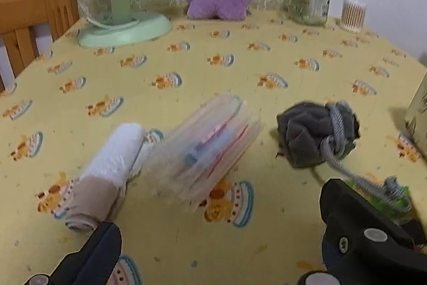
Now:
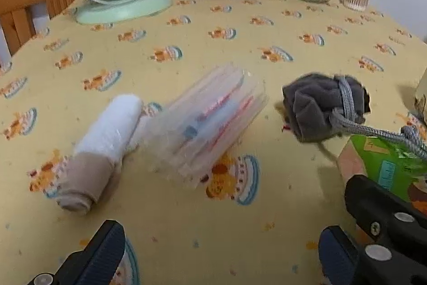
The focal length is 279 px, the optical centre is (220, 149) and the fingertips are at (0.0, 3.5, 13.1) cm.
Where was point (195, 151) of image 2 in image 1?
[194, 177]
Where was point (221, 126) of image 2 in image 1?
[218, 153]
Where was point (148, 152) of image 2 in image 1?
[150, 178]
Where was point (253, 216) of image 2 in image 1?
[247, 238]
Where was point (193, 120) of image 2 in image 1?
[192, 148]
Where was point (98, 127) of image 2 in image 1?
[102, 153]
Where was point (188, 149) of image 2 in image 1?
[187, 175]
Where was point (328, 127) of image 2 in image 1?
[319, 154]
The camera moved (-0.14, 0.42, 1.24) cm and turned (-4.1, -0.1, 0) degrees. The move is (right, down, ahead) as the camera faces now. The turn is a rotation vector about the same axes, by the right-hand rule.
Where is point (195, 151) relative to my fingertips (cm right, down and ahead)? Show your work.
In image 1: (194, 177)
Lens distortion: small
Without the rotation = (194, 177) rotated by (4.1, 0.1, 0) degrees = (195, 157)
Disparity in y = 157 − 151 = 6 px, too small to triangulate
Depth ≈ 16.2 cm
Right of the camera = (x − centre x) × depth / focal length = (195 − 220) × 16.2 / 279 = -1.5 cm
Down from the camera = (y − centre y) × depth / focal length = (151 − 149) × 16.2 / 279 = 0.1 cm
Offset = (right, down, depth) − fingertips = (-1.5, 0.1, 16.2) − (0.0, 3.5, 13.1) = (-1.5, -3.4, 3.1) cm
Between the fingers? no
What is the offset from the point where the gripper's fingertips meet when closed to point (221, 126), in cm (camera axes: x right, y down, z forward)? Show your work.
In image 1: (218, 153)
Lens distortion: small
Without the rotation = (218, 153) rotated by (4.1, 0.1, 0) degrees = (218, 133)
Disparity in y = 133 − 126 = 7 px, too small to triangulate
Depth ≈ 17.4 cm
Right of the camera = (x − centre x) × depth / focal length = (221 − 220) × 17.4 / 279 = 0.1 cm
Down from the camera = (y − centre y) × depth / focal length = (126 − 149) × 17.4 / 279 = -1.4 cm
Offset = (right, down, depth) − fingertips = (0.1, -1.4, 17.4) − (0.0, 3.5, 13.1) = (0.1, -4.9, 4.3) cm
Between the fingers? no
